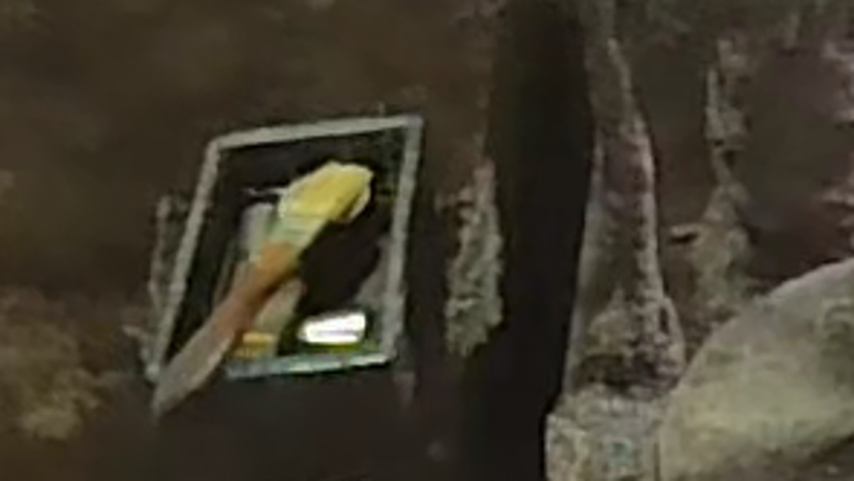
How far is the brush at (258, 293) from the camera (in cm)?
71.6
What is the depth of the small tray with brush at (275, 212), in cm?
73.3
